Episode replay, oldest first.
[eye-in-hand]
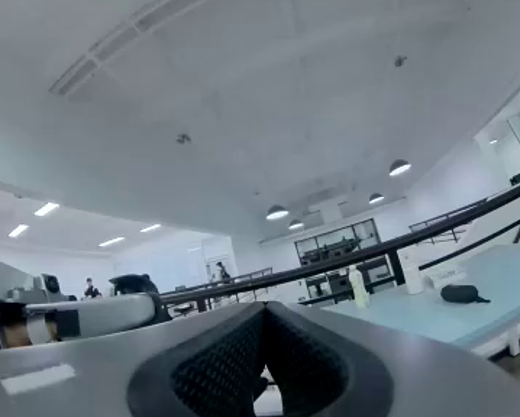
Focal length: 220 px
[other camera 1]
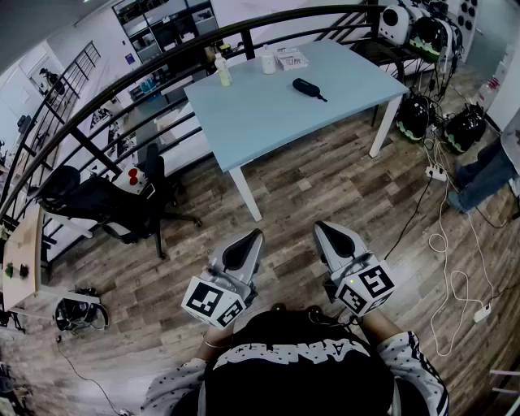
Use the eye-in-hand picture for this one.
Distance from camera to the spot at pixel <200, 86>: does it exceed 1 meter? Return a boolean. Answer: True
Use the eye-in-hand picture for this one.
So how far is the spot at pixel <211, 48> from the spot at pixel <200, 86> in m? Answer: Approx. 0.60 meters
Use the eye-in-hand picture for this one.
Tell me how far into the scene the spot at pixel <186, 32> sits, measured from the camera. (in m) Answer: Approx. 1.95 meters
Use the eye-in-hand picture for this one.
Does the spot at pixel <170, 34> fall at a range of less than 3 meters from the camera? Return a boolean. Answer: True
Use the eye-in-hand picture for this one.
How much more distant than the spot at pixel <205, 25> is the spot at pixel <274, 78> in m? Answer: Approx. 0.99 meters
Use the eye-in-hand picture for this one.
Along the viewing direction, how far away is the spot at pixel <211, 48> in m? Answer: Approx. 2.25 meters
